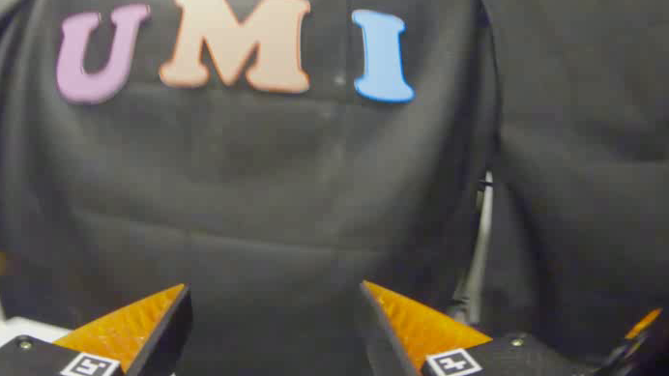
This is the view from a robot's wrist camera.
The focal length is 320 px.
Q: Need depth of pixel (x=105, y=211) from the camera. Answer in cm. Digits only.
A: 39.6
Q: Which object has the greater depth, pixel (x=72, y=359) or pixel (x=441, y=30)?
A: pixel (x=441, y=30)
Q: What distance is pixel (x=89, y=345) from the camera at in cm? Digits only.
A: 7.1
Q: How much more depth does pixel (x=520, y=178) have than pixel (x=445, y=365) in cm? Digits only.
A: 40.2
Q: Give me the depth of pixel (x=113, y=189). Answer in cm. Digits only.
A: 39.8
